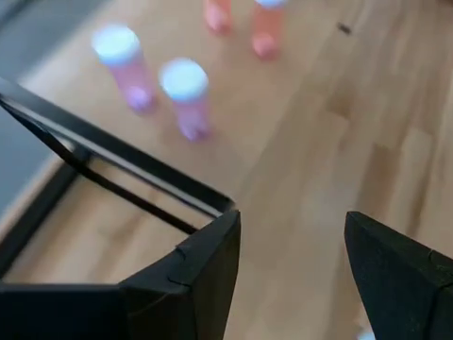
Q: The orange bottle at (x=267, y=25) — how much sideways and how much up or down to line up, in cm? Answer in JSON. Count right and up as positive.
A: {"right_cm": -1.4, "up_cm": 8.3}
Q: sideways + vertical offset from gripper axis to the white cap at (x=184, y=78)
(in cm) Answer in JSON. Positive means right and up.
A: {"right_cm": -6.3, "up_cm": 4.6}
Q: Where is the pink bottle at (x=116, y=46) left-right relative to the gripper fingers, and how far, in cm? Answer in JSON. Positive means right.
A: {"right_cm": -10.5}
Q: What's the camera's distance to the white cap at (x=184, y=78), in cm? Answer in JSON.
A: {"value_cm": 18.4}
